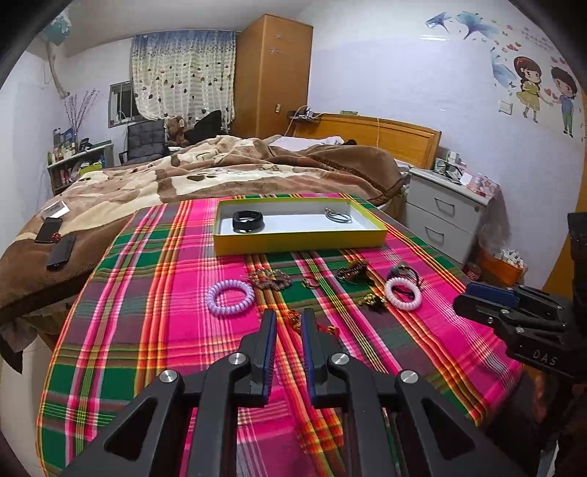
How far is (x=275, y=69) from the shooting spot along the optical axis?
1617 mm

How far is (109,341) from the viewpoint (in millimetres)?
164

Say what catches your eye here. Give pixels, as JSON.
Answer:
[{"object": "purple coil hair tie", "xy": [229, 298]}]

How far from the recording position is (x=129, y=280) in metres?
0.25

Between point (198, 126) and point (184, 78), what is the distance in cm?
68.2

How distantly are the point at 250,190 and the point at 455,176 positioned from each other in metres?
1.00

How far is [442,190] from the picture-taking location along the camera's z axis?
2.626ft

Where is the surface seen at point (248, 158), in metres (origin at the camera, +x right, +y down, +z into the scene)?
(-0.241, -0.552, 1.169)

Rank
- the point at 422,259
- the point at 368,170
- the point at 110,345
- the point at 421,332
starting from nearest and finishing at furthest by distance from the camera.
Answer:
the point at 110,345
the point at 421,332
the point at 422,259
the point at 368,170

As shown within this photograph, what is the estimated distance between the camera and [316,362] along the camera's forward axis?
0.08 meters

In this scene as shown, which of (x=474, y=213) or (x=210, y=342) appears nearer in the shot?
(x=210, y=342)

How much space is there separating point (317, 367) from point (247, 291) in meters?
0.18

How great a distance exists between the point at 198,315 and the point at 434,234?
102.6 centimetres

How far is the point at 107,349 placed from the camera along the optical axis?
0.511 ft

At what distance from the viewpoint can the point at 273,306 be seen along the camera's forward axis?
241 mm

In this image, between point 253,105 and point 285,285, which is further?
point 253,105

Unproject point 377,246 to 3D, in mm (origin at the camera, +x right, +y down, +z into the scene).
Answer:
(150, -18, 371)

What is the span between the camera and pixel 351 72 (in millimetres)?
1401
